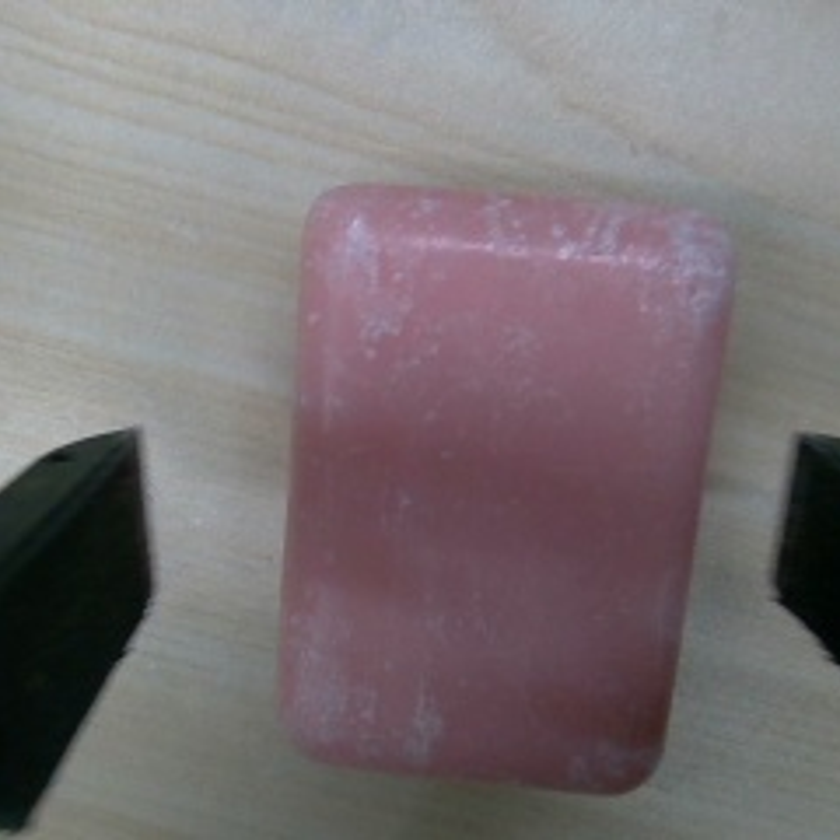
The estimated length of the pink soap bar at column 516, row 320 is 73 millimetres.
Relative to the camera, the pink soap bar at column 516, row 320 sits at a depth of 87 millimetres.
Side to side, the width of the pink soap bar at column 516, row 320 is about 49 millimetres.
